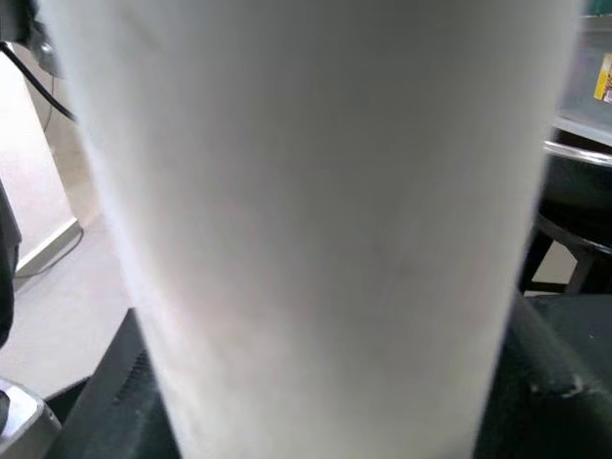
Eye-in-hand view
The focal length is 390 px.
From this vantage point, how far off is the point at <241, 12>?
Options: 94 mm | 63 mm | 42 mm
42 mm
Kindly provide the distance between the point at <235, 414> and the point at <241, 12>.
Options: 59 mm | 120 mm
59 mm
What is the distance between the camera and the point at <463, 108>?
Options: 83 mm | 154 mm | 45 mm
45 mm
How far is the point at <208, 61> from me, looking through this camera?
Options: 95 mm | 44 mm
44 mm
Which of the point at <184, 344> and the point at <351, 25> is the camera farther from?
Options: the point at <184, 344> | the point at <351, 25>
the point at <184, 344>
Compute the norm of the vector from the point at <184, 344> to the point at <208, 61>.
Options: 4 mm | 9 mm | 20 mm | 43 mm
43 mm
